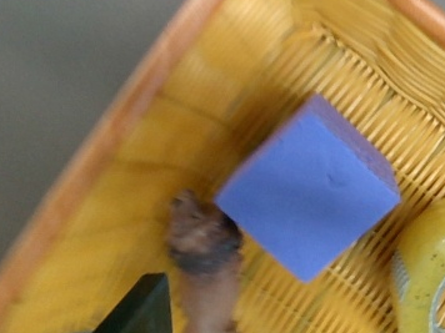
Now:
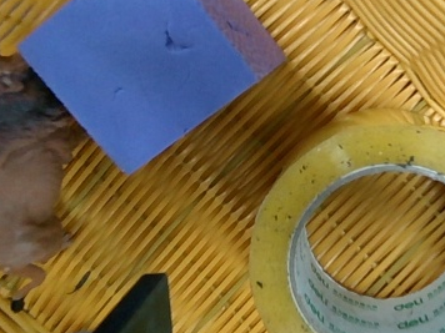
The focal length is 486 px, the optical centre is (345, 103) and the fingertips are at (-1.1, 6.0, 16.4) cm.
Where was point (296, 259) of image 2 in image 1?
[433, 326]
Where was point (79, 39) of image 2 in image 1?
[263, 189]
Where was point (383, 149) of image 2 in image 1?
out of view
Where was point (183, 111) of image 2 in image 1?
[343, 231]
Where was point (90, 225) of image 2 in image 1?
[245, 319]
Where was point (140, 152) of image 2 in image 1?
[313, 266]
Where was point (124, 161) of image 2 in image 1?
[302, 275]
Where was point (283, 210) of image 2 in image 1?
[422, 290]
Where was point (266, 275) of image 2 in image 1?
out of view
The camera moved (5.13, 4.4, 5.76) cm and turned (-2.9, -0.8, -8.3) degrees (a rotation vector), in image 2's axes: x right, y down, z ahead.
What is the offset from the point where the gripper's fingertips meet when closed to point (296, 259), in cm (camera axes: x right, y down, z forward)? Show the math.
Same point in image 1: (433, 326)
Lens distortion: small
Corrected for the turn = (433, 326) rotated by (2.9, 0.8, 8.3) degrees = (407, 308)
Parallax in x = 407 − 296 = 111 px
Pixels from centre = 407 − 345 = 62 px
Depth = (focal length × move right − pixels from centre × move ahead) ÷ parallax = (486 × 5.13 − 62 × 5.76) ÷ 111 = (2493.18 − 357.12) ÷ 111 = 2136.06 ÷ 111 = 19.2 cm
Right of the camera = (x − centre x) × depth ÷ focal length = (296 − 345) × 19.2 ÷ 486 = -1.9 cm
Down from the camera = (y − centre y) × depth ÷ focal length = (259 − 103) × 19.2 ÷ 486 = 6.2 cm
Offset = (right, down, depth) − fingertips = (-1.9, 6.2, 19.2) − (-1.1, 6.0, 16.4) = (-0.8, 0.2, 2.8) cm
Between the fingers? no
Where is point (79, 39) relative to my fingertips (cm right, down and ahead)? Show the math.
Same point in image 1: (263, 189)
Lens distortion: small
Corrected for the turn = (263, 189) rotated by (2.9, 0.8, 8.3) degrees = (261, 152)
Parallax in x = 261 − 79 = 182 px
Pixels from centre = 261 − 345 = -84 px
Depth = (focal length × move right − pixels from centre × move ahead) ÷ parallax = (486 × 5.13 − (-84) × 5.76) ÷ 182 = (2493.18 − (-483.84)) ÷ 182 = 2977.02 ÷ 182 = 16.4 cm
Right of the camera = (x − centre x) × depth ÷ focal length = (79 − 345) × 16.4 ÷ 486 = -9.0 cm
Down from the camera = (y − centre y) × depth ÷ focal length = (39 − 103) × 16.4 ÷ 486 = -2.2 cm
Offset = (right, down, depth) − fingertips = (-9.0, -2.2, 16.4) − (-1.1, 6.0, 16.4) = (-7.9, -8.2, 0.0) cm
Between the fingers? no
